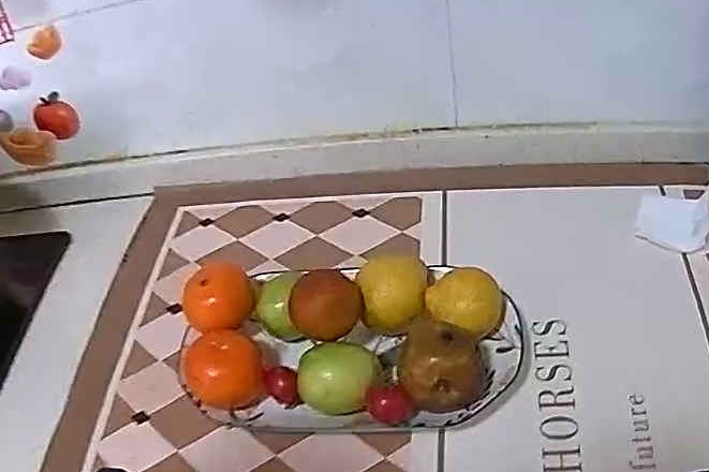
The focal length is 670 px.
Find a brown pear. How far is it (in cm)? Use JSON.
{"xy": [444, 375], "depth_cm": 45.0}
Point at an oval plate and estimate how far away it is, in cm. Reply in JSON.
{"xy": [504, 352], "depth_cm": 50.8}
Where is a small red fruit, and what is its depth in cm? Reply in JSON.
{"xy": [390, 404], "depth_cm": 45.7}
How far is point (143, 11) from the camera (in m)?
0.571
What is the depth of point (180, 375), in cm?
54.7
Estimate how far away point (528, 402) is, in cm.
49.8
